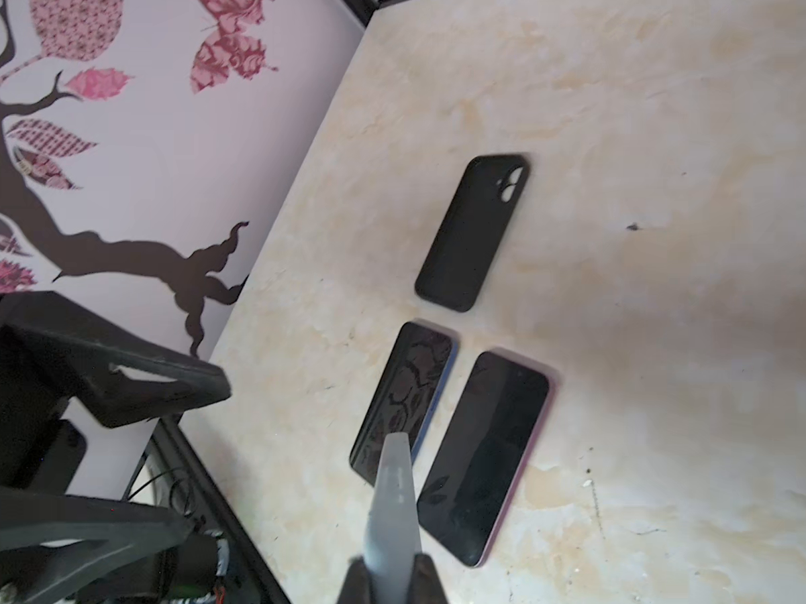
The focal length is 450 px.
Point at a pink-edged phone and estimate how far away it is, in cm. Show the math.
Location: (478, 462)
Edges: (444, 546), (519, 364)
Apparent span = √((519 − 444)² + (546 − 364)²) = 197 px
Real span ≈ 14.4 cm
Distance = focal length × real span / apparent span = 450 × 14.4 / 197 = 32.9 cm
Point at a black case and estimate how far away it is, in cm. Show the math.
Location: (456, 266)
Edges: (439, 304), (504, 154)
Apparent span = √((504 − 439)² + (304 − 154)²) = 163 px
Real span ≈ 15.3 cm
Distance = focal length × real span / apparent span = 450 × 15.3 / 163 = 42.2 cm
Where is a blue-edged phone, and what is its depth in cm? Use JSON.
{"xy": [420, 361], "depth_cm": 42.1}
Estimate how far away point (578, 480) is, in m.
0.307
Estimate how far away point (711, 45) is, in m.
0.349
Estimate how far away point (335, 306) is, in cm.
54.6
